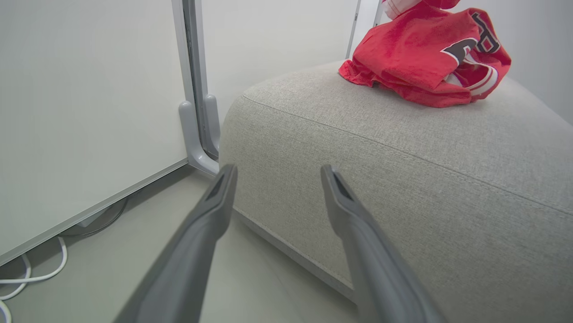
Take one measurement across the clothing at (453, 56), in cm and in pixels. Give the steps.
Physical size ≈ 20.8 cm
Edges: (360, 43), (509, 65)
Size in the image = √((509 - 360)² + (65 - 43)²) = 151 px
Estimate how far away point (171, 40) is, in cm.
47.6
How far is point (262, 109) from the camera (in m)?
0.333
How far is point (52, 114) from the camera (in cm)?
34.8
